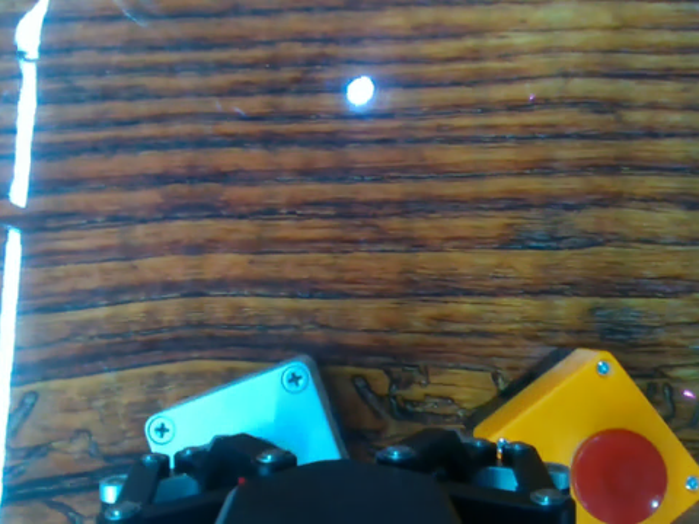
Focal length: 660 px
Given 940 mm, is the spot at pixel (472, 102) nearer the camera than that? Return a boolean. True
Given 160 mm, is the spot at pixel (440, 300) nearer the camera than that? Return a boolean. False
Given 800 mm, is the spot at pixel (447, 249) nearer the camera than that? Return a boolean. True
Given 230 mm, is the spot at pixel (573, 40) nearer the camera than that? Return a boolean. False
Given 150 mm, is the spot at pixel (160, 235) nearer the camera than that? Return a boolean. False
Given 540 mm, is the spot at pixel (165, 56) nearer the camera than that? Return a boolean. True
